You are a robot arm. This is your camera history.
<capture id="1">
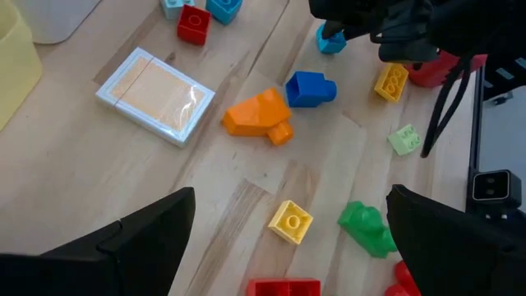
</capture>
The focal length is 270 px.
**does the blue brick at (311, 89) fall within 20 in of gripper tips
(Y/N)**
Y

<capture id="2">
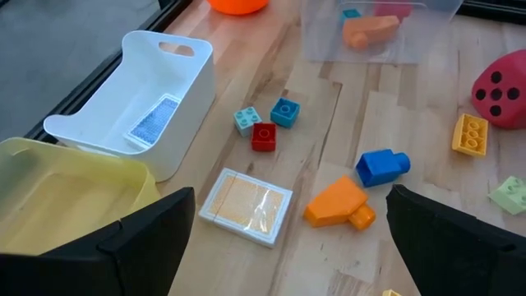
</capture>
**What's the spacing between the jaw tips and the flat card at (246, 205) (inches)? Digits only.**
7.9

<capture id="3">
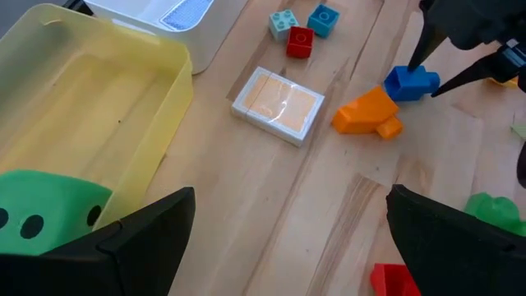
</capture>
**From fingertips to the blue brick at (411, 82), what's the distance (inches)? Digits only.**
11.0

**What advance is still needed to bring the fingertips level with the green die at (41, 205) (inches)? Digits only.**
2.8

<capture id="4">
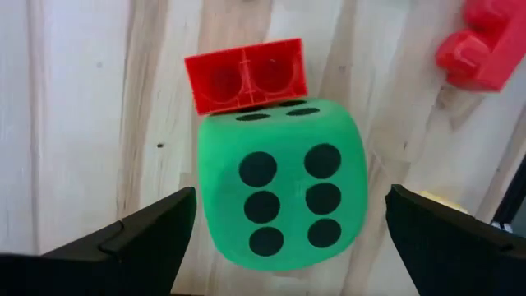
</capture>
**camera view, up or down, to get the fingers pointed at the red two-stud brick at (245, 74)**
up

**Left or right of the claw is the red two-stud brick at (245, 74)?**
left

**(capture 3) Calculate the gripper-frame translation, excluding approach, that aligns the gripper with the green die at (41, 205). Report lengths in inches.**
left 6.9 and down 1.9

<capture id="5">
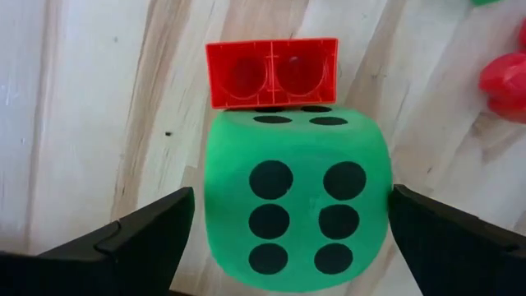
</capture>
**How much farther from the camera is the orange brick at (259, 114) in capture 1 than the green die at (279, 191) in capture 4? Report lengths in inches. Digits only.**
6.7

